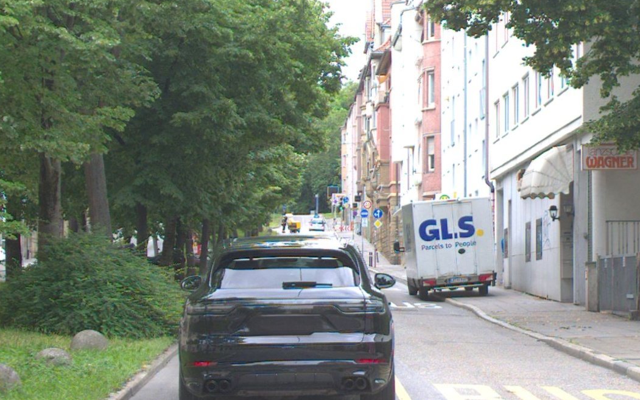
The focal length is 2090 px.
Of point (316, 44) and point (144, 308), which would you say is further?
point (316, 44)

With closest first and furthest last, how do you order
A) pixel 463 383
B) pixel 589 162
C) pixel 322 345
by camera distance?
1. pixel 322 345
2. pixel 463 383
3. pixel 589 162

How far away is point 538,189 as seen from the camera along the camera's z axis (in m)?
59.1

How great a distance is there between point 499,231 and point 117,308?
2895cm

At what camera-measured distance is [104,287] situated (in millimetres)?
30305

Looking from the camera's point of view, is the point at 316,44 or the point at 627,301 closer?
the point at 627,301

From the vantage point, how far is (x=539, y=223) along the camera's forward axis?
198 ft

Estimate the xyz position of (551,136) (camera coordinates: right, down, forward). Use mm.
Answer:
(6316, -1712, 56782)

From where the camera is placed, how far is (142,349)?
28109mm

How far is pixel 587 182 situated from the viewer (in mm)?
48983

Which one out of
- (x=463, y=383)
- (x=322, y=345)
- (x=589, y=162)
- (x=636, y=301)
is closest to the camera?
(x=322, y=345)

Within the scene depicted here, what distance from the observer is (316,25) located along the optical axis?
50208 millimetres

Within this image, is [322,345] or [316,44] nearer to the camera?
[322,345]

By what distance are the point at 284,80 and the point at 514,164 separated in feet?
69.4

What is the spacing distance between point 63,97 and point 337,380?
12556 millimetres

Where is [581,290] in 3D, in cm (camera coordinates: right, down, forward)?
(645, 221, 5131)

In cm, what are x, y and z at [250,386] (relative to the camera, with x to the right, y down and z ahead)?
(-60, 159, 1794)

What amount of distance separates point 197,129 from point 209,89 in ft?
3.42

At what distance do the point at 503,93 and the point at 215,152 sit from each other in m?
31.2

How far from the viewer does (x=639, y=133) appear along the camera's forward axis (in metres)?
39.6

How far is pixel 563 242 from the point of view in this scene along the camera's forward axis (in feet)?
180

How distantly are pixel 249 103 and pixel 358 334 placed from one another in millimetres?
30927

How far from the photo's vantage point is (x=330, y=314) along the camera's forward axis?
18.0 meters
